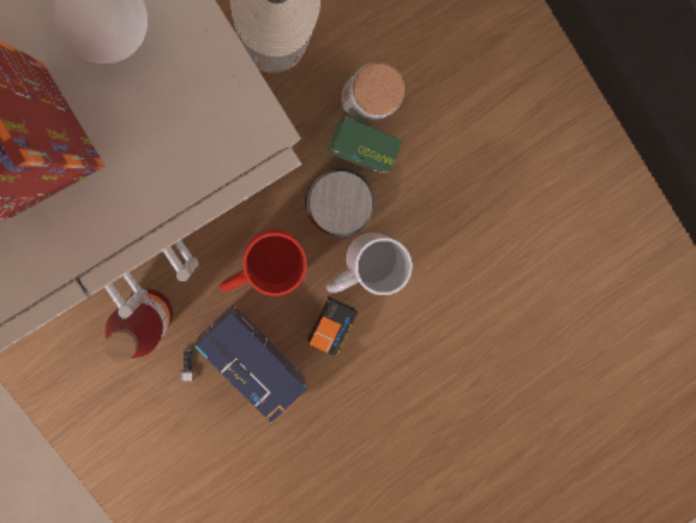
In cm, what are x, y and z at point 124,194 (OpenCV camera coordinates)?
(-14.2, -4.2, 58.7)

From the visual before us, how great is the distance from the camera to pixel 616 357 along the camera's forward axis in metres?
1.208

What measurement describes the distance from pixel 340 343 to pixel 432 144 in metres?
0.280

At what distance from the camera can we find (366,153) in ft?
3.448

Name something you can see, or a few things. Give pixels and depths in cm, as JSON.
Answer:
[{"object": "mug", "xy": [374, 266], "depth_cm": 116.1}, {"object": "can", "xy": [340, 203], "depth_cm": 111.8}, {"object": "bottle", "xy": [275, 11], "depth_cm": 85.1}, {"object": "box", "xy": [331, 326], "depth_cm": 112.2}]

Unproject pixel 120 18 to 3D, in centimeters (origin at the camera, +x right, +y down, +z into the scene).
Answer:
(-13.0, -13.9, 53.0)

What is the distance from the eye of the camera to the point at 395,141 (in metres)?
1.053

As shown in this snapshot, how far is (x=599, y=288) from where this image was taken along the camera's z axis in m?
1.197

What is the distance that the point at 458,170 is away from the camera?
116.4cm

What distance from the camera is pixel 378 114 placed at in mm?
1014

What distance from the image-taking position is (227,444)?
1.168m

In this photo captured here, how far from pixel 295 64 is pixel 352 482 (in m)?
0.543

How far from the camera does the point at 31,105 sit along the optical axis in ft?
1.521
